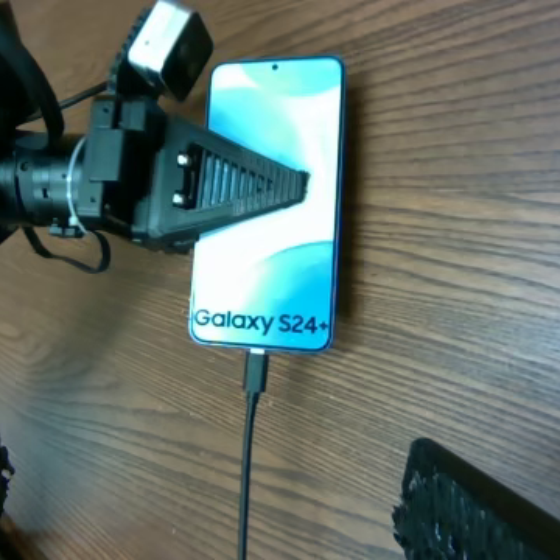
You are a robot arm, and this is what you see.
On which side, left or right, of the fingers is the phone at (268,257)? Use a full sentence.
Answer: Relative to the end effector, the phone at (268,257) falls on the right.
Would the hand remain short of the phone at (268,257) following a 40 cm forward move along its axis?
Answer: no
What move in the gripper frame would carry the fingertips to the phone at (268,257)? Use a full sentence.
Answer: The fingertips will meet the phone at (268,257) after a gripper-frame move of 2.9 cm right, 2.7 cm down and 16.9 cm forward.
